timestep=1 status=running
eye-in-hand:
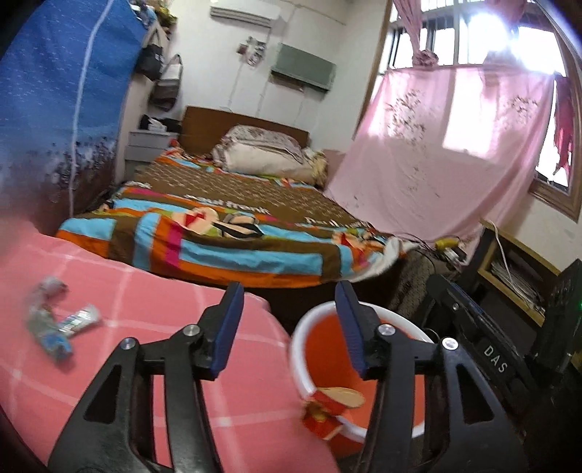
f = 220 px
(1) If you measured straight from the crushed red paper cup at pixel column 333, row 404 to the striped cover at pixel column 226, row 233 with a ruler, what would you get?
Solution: about 0.537m
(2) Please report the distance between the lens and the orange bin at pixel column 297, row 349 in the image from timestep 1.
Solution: about 0.260m
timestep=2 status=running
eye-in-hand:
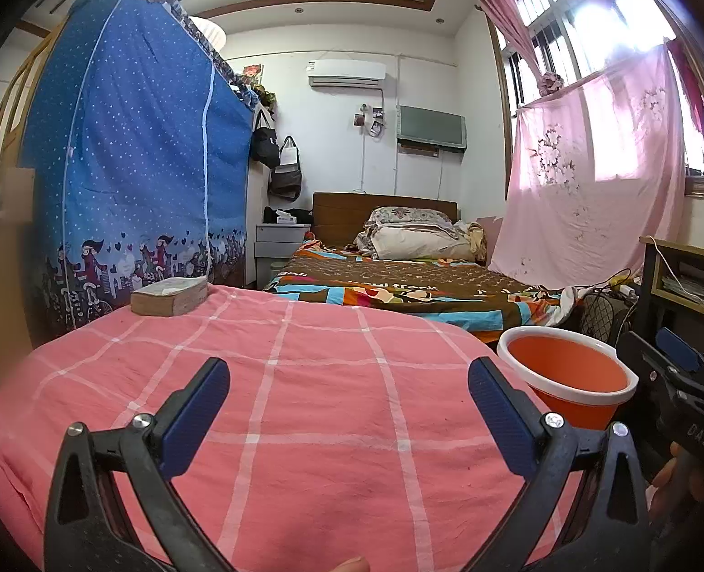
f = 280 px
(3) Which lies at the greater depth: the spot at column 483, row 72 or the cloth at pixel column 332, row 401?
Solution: the spot at column 483, row 72
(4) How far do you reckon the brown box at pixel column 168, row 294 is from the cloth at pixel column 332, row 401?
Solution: about 0.289m
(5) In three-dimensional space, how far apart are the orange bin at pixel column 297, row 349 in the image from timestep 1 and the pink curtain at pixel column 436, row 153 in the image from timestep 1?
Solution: about 1.254m
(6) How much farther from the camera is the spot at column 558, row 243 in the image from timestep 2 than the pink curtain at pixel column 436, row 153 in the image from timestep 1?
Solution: 0.236m
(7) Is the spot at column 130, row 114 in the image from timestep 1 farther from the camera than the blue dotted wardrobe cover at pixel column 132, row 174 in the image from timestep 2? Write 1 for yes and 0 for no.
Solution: 1
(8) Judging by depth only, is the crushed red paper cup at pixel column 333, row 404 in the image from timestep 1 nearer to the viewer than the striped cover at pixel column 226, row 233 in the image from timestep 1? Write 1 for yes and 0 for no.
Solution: 1
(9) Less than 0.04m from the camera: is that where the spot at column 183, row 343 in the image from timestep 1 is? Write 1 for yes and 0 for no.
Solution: 0
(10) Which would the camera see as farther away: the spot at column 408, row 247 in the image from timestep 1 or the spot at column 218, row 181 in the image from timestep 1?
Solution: the spot at column 218, row 181 in the image from timestep 1
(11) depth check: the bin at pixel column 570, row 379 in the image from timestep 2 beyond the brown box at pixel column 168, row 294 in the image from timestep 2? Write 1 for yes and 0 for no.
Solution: 1
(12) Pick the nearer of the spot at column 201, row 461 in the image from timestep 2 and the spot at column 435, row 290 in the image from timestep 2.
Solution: the spot at column 201, row 461 in the image from timestep 2
